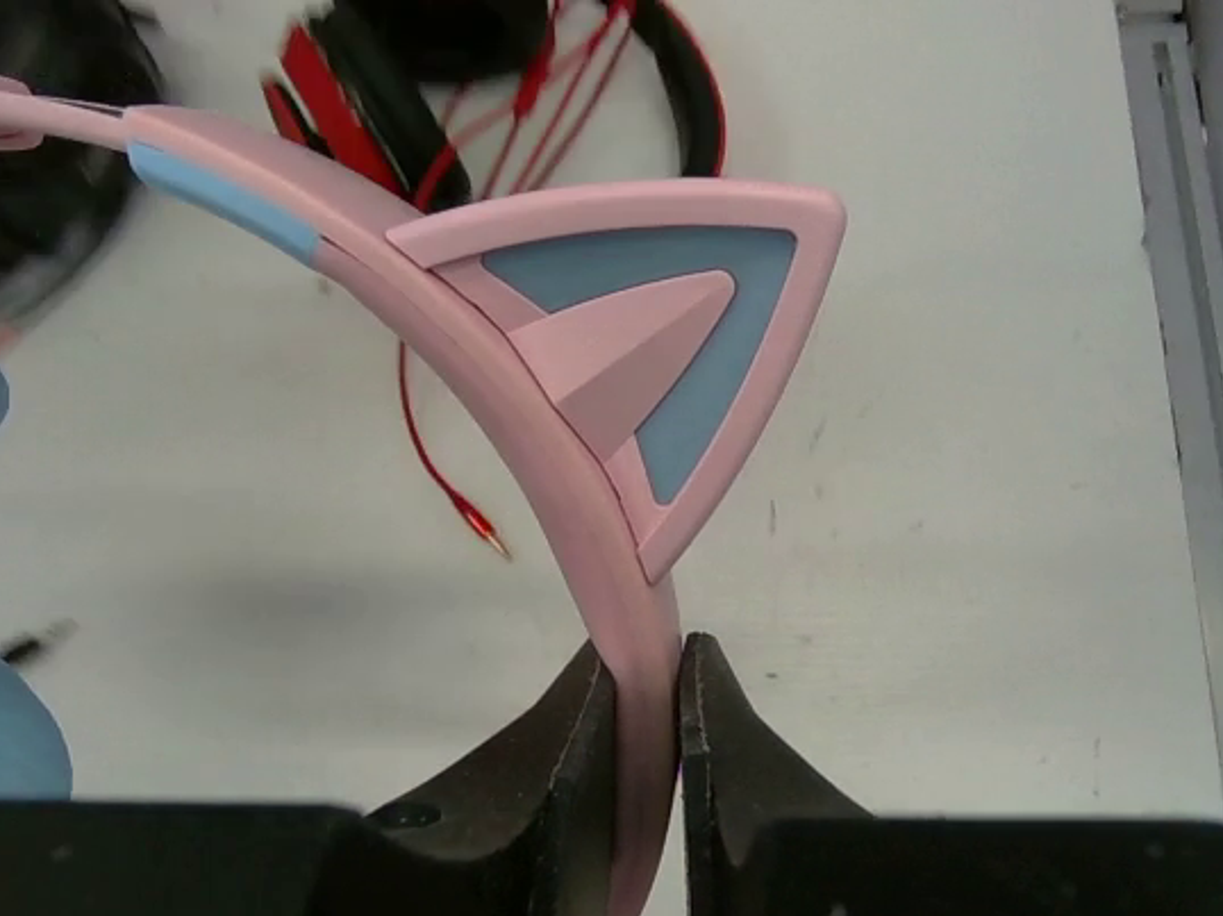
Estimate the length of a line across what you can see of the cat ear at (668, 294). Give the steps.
True size ≈ 3.8 cm
Edges: (544, 390), (808, 188)
Size in the image = √((808 − 544)² + (390 − 188)²) = 332 px
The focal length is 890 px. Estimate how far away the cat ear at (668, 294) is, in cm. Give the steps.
Depth = focal length × true size ÷ size in the image = 890 × 3.8 ÷ 332 = 10.2 cm
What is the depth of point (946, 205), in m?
0.421
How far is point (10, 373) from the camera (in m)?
0.391
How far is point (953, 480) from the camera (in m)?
0.395
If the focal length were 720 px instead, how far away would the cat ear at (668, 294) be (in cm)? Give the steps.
Depth = focal length × true size ÷ size in the image = 720 × 3.8 ÷ 332 = 8.2 cm
